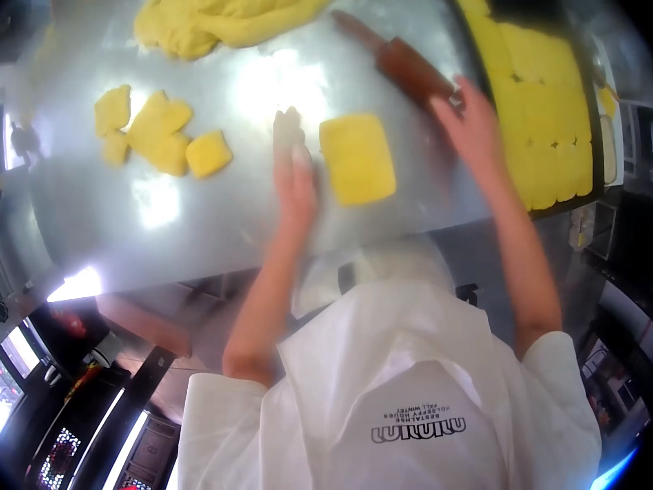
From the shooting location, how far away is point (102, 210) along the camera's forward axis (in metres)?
0.412

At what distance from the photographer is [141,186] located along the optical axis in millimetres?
385

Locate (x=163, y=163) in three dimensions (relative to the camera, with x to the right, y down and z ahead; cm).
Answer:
(-29.5, -14.8, 37.0)

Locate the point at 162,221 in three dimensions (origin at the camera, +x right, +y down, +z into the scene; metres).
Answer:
(-0.335, -0.047, 0.435)

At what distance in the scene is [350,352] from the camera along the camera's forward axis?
0.718 feet

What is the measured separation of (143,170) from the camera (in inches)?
14.62

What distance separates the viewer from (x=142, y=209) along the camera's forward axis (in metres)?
0.413

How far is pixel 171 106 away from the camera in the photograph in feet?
1.095

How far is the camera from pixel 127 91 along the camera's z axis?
30.8 centimetres

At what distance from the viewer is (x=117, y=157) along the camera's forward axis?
1.154 ft

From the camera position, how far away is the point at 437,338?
22.0cm
